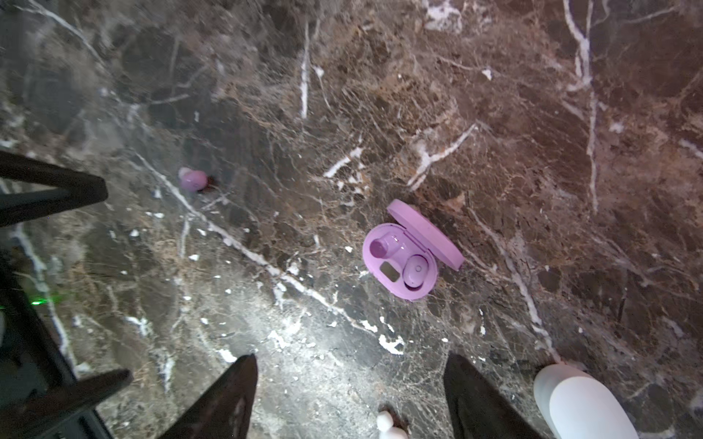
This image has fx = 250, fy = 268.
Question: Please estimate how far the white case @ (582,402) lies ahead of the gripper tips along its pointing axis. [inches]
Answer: The white case @ (582,402): 1.1 inches.

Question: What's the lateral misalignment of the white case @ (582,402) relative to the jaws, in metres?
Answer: From here, 0.149 metres right.

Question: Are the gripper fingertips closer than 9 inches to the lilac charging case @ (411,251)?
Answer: yes

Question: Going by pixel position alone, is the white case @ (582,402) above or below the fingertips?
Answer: The white case @ (582,402) appears below the fingertips in the image.

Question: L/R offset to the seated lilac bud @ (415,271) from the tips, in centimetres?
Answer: 4.9 centimetres right or so.

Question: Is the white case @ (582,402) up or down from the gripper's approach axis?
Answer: Move down.

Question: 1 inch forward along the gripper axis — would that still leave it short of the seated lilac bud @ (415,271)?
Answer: yes

